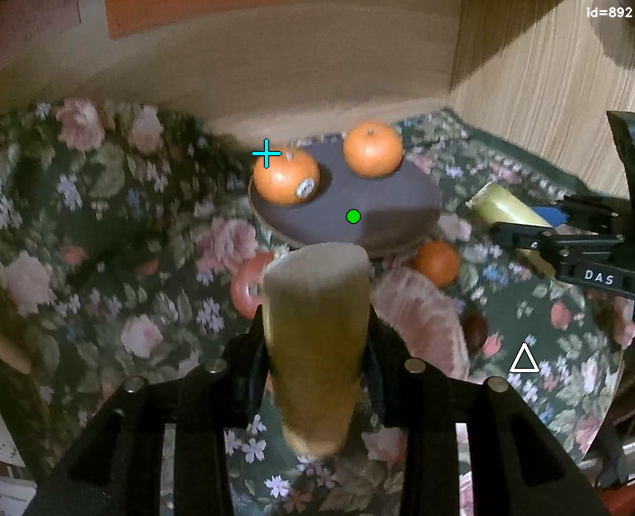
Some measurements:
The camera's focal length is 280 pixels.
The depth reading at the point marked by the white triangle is 165 mm.
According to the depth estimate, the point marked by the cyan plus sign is 250 mm from the camera.
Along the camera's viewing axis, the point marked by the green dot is 267 mm out.
